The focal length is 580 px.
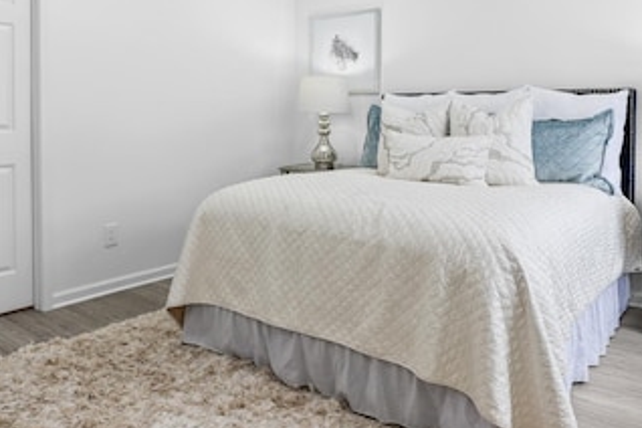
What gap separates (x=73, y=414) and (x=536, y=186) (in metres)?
2.31

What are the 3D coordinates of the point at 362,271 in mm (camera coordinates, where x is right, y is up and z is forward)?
(138, -193, 2154)

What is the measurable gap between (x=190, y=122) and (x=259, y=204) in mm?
1717

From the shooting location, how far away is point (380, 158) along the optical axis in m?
3.42

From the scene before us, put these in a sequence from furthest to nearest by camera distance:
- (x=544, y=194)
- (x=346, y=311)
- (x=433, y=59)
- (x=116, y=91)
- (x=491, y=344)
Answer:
(x=433, y=59) > (x=116, y=91) > (x=544, y=194) > (x=346, y=311) > (x=491, y=344)

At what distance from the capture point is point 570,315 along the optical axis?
2221 millimetres

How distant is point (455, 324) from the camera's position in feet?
6.41

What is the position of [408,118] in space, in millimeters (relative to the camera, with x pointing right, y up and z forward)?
(518, 594, 3509)

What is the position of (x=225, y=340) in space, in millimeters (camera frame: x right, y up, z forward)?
(-440, -548, 2646)

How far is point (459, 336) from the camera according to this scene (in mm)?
1948

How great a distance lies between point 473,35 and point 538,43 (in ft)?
1.40

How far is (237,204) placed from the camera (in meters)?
2.52

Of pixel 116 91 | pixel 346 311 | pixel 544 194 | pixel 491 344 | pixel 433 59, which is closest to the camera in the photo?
pixel 491 344

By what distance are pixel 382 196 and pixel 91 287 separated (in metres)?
1.99

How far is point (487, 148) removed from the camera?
3.10 metres

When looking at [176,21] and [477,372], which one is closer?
[477,372]

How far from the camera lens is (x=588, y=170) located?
318cm

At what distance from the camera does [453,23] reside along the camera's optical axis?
13.1 ft

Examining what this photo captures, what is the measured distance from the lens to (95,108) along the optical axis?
10.8 feet

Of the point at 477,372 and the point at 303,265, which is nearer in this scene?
the point at 477,372

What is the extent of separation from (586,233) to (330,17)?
9.12 feet

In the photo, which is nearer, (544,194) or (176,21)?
(544,194)

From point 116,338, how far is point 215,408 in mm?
862
